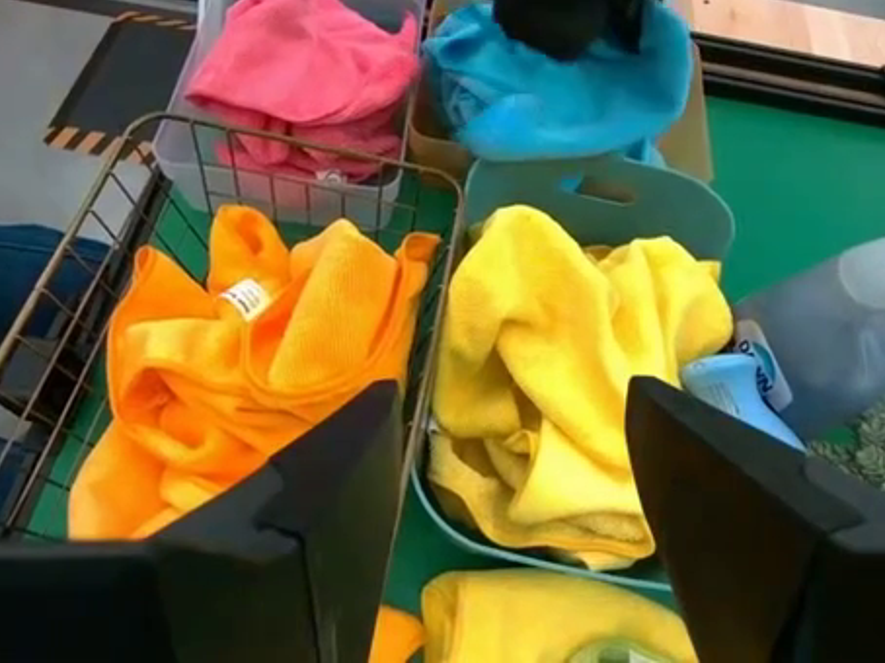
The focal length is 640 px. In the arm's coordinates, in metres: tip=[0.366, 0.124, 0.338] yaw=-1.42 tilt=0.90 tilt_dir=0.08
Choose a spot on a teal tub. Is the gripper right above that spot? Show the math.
Teal tub: pixel (675, 194)
Where the gripper would land: (418, 613)
Gap right in the picture: about 0.171 m
Gap up in the picture: about 0.264 m
Picture right, in the arm's axes = (cos(yaw), sin(yaw)) = (cos(-1.42), sin(-1.42)) = (0.150, -0.989)
Picture up, in the arm's axes = (-sin(yaw), cos(yaw)) = (0.989, 0.150)
Move = gap right * picture right + gap up * picture up = 0.171 * (0.150, -0.989) + 0.264 * (0.989, 0.150) = (0.287, -0.130) m
Goal = tip + move = (0.366, 0.124) + (0.287, -0.130) = (0.653, -0.006) m
Length of the move = sqrt(0.287^2 + (-0.130)^2) = 0.315 m
Lined up (within 0.02 m)? 0.315 >= 0.02, so no
